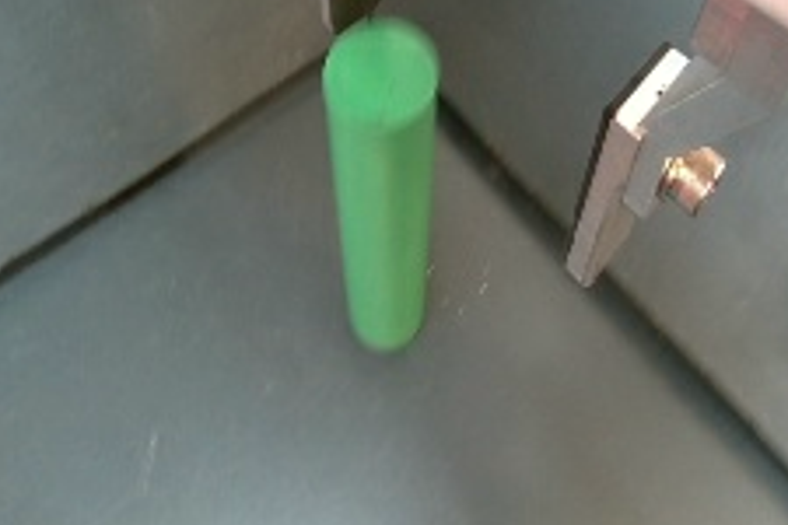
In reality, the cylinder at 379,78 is 3.0 cm wide.
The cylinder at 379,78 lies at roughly 15.4 cm from the camera.
